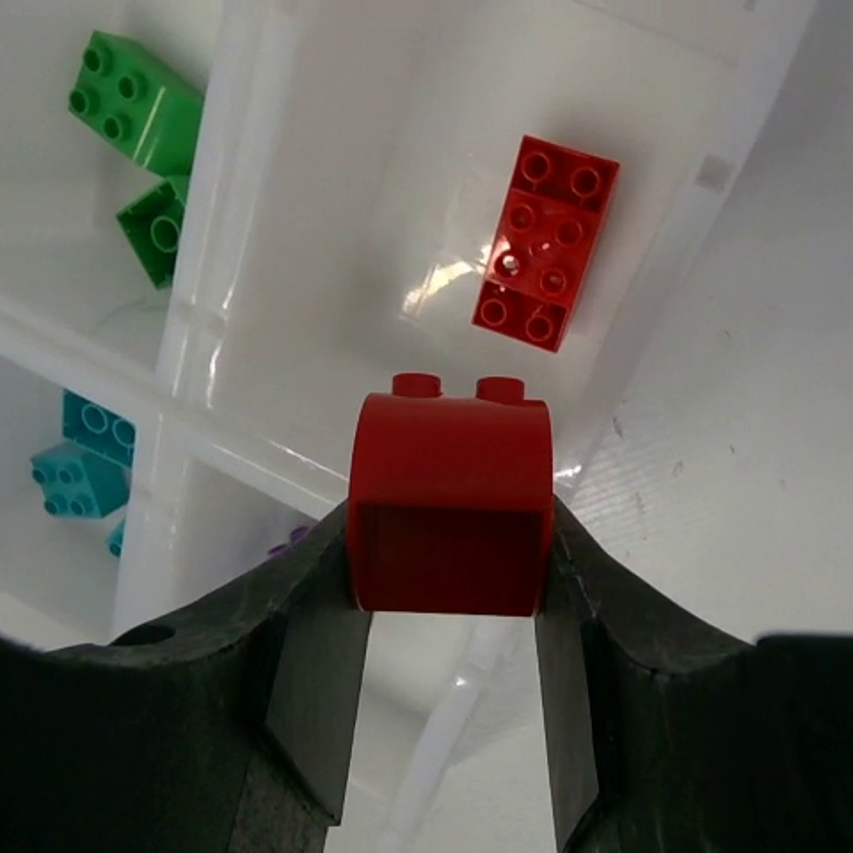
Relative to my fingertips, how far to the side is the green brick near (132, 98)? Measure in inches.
4.7 inches to the left or so.
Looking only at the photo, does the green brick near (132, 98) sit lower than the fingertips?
No.
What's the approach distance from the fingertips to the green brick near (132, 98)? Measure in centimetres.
Close to 16.5 centimetres.
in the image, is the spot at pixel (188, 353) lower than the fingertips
No.
